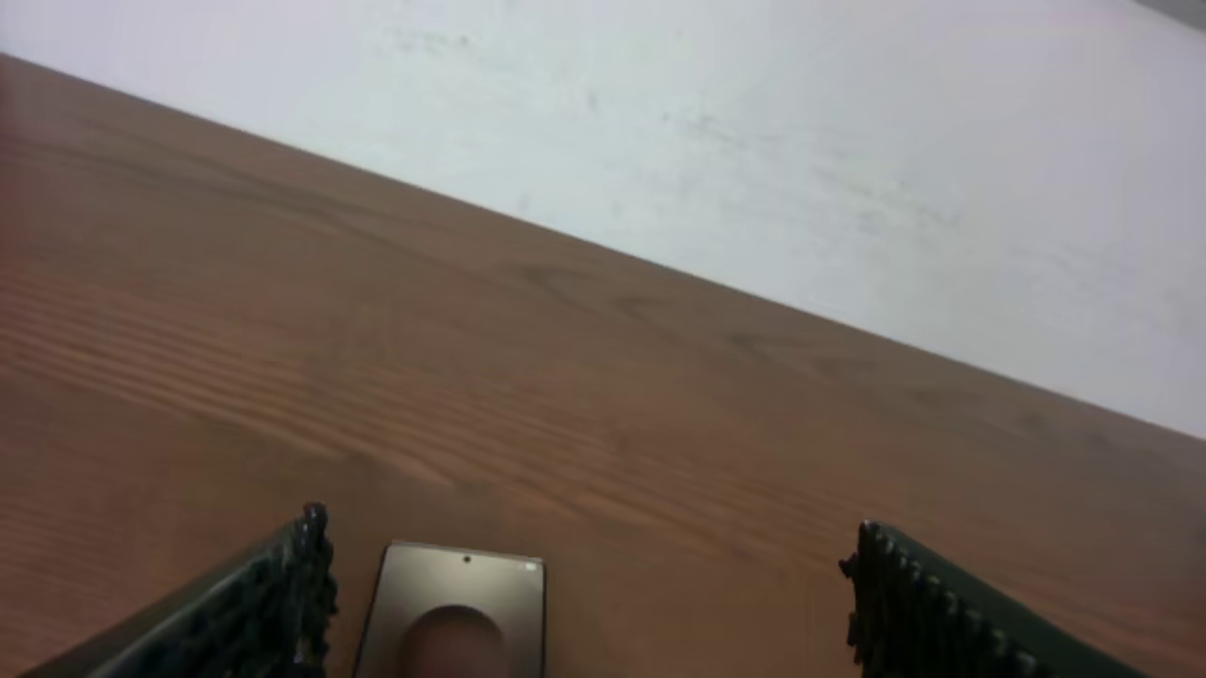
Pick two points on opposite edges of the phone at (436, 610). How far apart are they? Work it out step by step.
Physical span ≈ 7.5 cm
Opposite edges: (369, 609), (543, 614)
Span in the image = √((543 − 369)² + (614 − 609)²) = 174 px
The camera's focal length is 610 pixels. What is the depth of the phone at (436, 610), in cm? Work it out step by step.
Distance from the camera = focal length × physical span ÷ span in the image = 610 × 7.5 ÷ 174 = 26.3 cm
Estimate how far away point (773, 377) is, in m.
0.526
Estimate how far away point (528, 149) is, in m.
0.573
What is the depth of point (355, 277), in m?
0.445
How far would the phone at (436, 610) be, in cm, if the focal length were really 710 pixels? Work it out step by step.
Distance from the camera = focal length × physical span ÷ span in the image = 710 × 7.5 ÷ 174 = 30.6 cm
